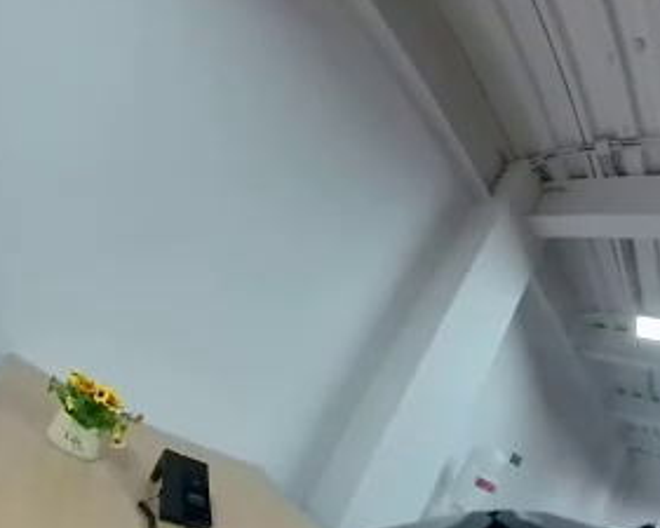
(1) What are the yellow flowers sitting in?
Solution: A small white pot
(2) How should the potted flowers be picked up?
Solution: Grip the pot gently, keeping it upright
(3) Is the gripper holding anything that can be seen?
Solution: No, nothing visible
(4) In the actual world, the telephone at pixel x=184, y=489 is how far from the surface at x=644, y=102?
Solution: Around 2.15 m
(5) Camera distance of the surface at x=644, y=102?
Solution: Around 1.18 m
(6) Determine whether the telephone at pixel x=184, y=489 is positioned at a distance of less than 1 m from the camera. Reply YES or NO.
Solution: YES
